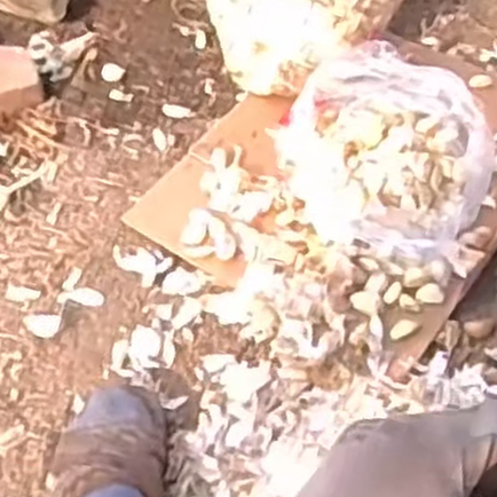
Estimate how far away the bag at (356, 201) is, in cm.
105.8
